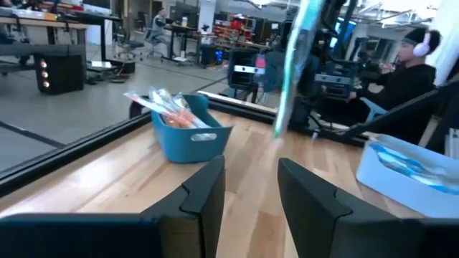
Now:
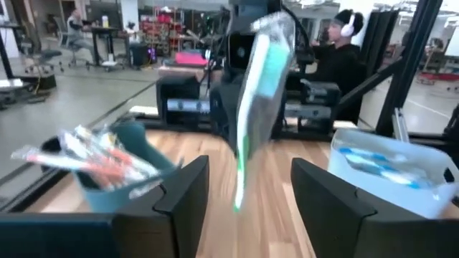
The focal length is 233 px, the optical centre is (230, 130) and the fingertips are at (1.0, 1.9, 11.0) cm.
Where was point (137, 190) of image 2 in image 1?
[198, 134]
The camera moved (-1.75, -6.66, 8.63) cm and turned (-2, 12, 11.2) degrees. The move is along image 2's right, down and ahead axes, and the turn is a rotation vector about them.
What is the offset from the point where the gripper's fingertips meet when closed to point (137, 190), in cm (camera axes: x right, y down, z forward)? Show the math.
Match in image 1: (198, 134)
Lens distortion: small
Corrected for the turn = (198, 134) rotated by (2, -12, -11.2) degrees = (147, 137)
Parallax in y = 137 - 190 = -53 px
Pixels from centre = 137 - 130 = 7 px
Depth = (focal length · move down - pixels from centre · move ahead) / parallax = (233 · (-6.66) - 7 · 8.63) / (-53) = (-1551.78 - 60.41) / (-53) = -1612.19 / (-53) = 30.4 cm
Right of the camera ≈ -12.3 cm
Down from the camera ≈ 7.8 cm
Offset = (right, down, depth) - fingertips = (-12.3, 7.8, 30.4) - (1.0, 1.9, 11.0) = (-13.3, 5.9, 19.4) cm
Between the fingers? no
